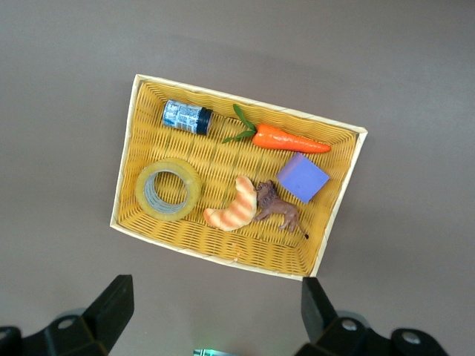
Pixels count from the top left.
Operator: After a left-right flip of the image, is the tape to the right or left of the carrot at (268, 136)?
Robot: right
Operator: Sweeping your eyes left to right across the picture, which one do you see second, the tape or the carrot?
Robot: the carrot
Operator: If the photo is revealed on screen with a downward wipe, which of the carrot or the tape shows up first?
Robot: the carrot
